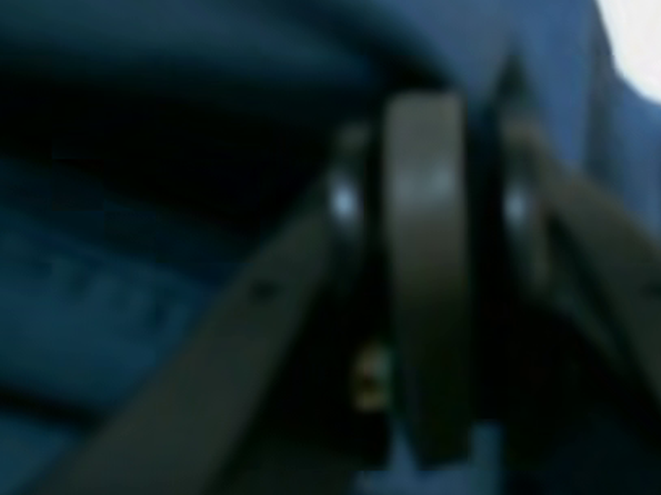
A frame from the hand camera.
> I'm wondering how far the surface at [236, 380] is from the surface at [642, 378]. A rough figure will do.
~3 cm
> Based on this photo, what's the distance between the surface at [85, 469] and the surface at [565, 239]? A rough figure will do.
It comes to 5 cm.
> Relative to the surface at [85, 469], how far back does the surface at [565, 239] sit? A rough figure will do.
The surface at [565, 239] is farther by 2 cm.
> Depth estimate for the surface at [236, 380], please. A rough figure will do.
That's 8 cm.
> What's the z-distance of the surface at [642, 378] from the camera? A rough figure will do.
I'd say 7 cm.
